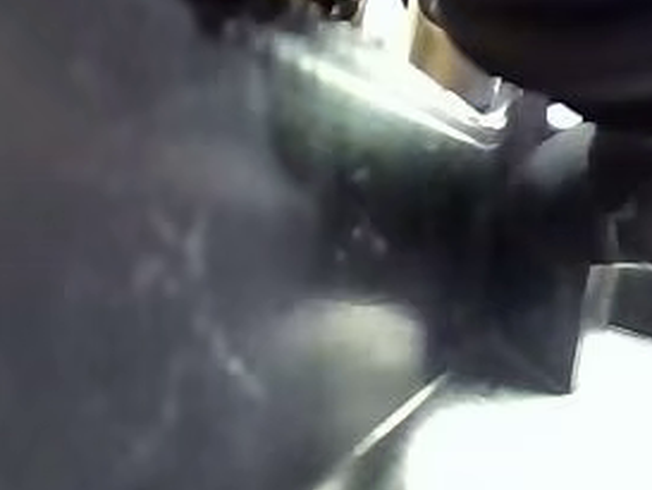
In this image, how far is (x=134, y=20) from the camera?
0.077 m

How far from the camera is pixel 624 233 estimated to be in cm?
14.2

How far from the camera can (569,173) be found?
150 mm

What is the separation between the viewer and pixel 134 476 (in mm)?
79

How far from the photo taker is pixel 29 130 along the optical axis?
7.0 centimetres

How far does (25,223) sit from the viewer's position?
7.0cm

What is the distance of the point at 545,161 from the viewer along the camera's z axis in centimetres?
15.7
